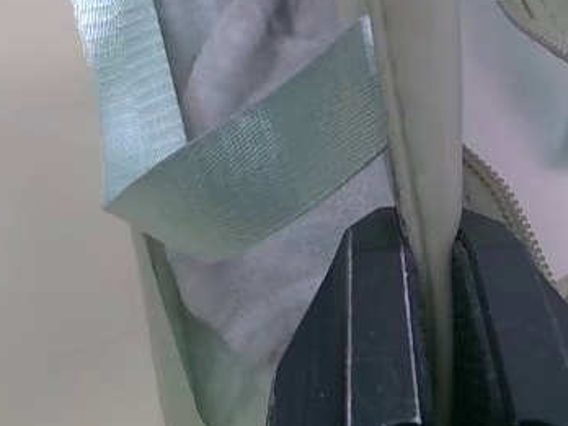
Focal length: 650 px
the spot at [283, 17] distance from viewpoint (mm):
164
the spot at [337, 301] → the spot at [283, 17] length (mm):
113
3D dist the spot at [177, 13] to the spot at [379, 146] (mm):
107
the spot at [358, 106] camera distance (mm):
88
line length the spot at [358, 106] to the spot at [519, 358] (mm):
42
